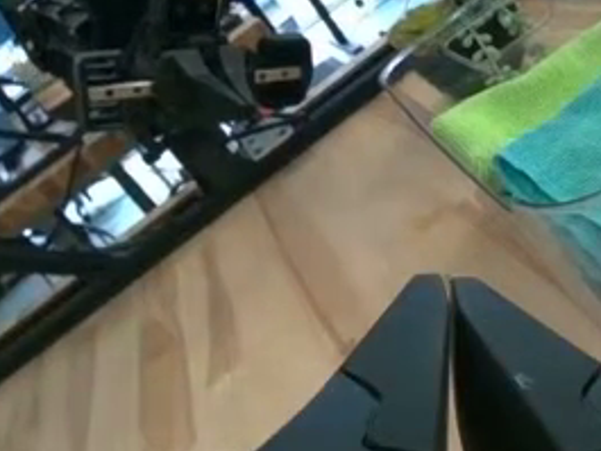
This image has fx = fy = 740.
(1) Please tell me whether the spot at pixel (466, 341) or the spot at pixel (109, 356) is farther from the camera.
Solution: Farther: the spot at pixel (109, 356)
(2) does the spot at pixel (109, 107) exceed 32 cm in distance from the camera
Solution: yes
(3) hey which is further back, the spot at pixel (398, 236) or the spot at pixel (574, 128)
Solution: The spot at pixel (398, 236) is farther.
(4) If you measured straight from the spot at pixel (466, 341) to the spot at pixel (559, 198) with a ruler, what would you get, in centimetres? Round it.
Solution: Just about 20 cm.
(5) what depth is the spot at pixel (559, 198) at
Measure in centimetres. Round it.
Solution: The depth is 27 cm.
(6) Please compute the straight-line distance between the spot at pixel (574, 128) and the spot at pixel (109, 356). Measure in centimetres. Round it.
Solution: Looks like 47 cm.
